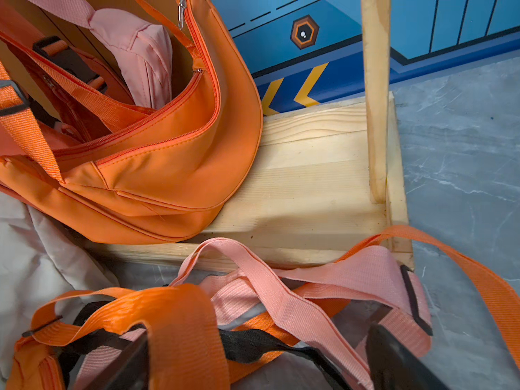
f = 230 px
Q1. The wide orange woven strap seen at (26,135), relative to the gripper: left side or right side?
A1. left

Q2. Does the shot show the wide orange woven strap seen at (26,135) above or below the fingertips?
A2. above

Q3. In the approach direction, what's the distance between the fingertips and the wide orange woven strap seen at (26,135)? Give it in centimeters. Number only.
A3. 13.8

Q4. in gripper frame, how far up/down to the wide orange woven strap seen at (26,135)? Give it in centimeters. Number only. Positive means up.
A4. 4.8

